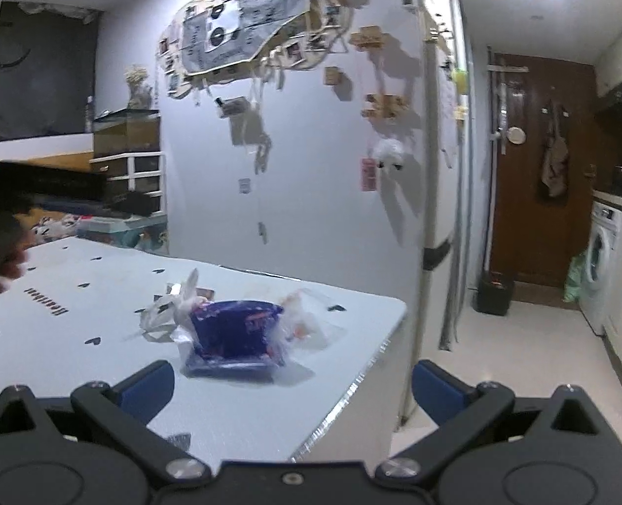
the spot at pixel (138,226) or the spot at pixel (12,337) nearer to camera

the spot at pixel (12,337)

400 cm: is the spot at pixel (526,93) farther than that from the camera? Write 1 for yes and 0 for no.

0

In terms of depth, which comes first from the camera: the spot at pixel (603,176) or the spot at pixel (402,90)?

the spot at pixel (402,90)

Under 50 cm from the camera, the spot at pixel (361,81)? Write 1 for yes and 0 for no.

0

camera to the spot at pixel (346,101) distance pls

~110.7 cm

